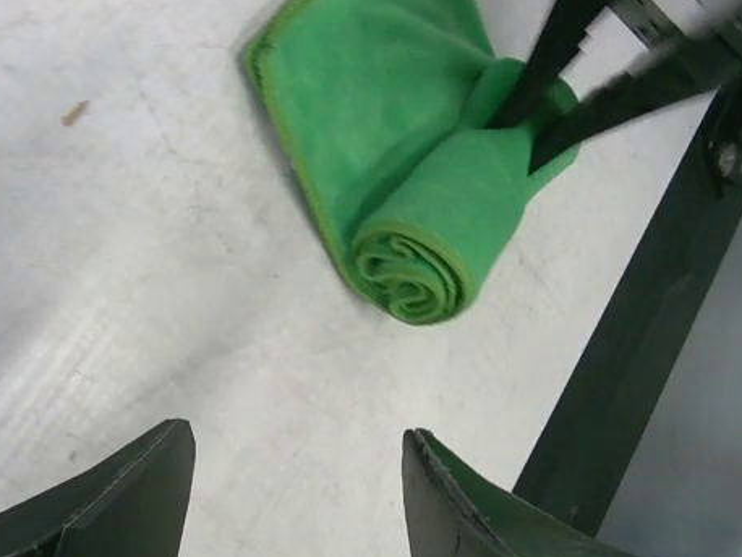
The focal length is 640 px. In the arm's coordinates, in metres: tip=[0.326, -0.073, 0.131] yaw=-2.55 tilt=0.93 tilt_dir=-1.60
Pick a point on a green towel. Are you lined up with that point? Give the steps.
Green towel: at (378, 75)
Spot straight below the gripper: (113, 367)
Error right in the picture ≈ 0.129 m
Error up in the picture ≈ 0.126 m
Picture right, in the arm's axes = (cos(yaw), sin(yaw)) = (cos(-2.55), sin(-2.55)) = (-0.830, -0.558)
Picture up, in the arm's axes = (-sin(yaw), cos(yaw)) = (0.558, -0.830)
Move = error right × picture right + error up × picture up = 0.129 × (-0.830, -0.558) + 0.126 × (0.558, -0.830) = (-0.037, -0.177) m
New position = tip + move = (0.326, -0.073) + (-0.037, -0.177) = (0.289, -0.250) m
Distance to move = √((-0.037)² + (-0.177)²) = 0.181 m
Lined up (within 0.02 m)? 0.181 ≥ 0.02, so no
